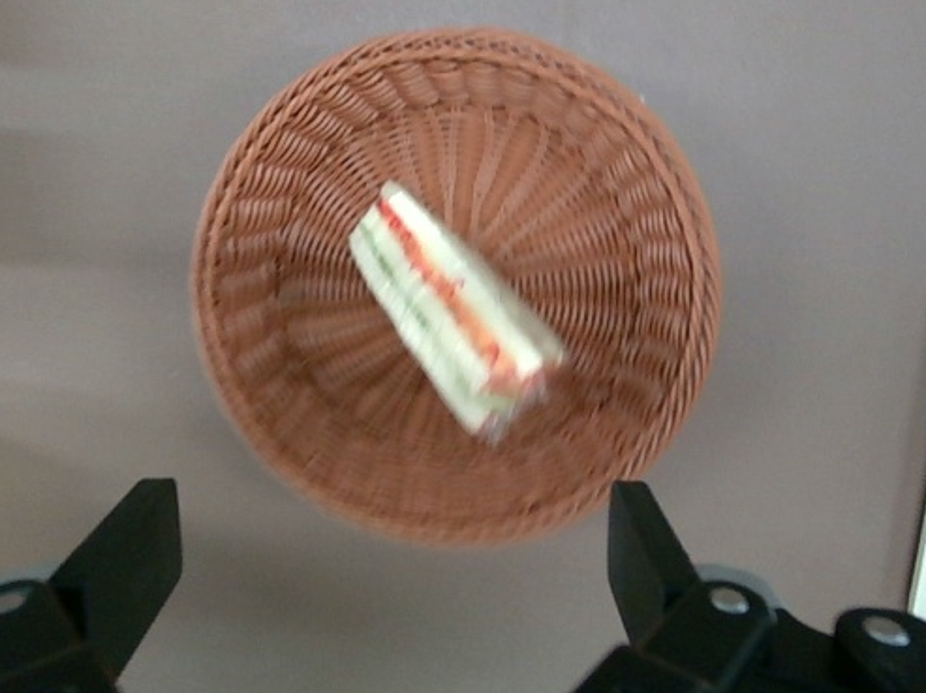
1. Which is bigger in real life, the sandwich or the basket located at (282,173)?
basket
2. Direction check: does moving the sandwich to the basket located at (282,173) mean going left or right in the image?
left
3. is the basket located at (282,173) down or up from the sandwich in the photo? one word answer
up
